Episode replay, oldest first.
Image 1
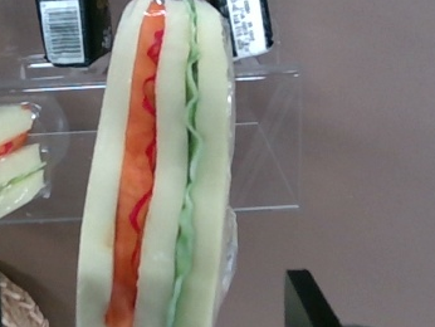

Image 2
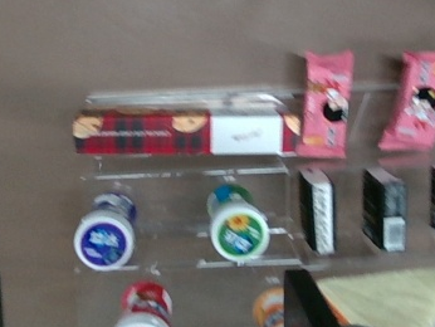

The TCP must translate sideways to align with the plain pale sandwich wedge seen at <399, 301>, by 0.212 metres to the right.
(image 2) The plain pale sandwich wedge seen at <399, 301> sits 0.443 metres from the camera.
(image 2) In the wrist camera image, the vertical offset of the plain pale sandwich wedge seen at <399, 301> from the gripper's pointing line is 0.160 metres down.
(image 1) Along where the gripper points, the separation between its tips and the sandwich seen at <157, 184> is 0.030 metres.
